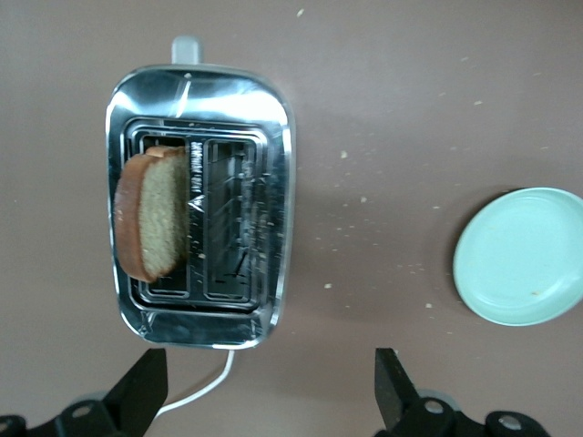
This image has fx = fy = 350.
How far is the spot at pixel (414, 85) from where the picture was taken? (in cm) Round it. Around 44 cm
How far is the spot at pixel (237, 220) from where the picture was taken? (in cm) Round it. Around 31 cm
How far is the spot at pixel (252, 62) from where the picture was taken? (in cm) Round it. Around 43 cm
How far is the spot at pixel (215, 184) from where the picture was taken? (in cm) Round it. Around 29 cm
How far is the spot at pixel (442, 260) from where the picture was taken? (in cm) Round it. Around 49 cm
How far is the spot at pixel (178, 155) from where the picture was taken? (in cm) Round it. Around 29 cm
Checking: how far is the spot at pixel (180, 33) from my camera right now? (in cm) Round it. Around 42 cm
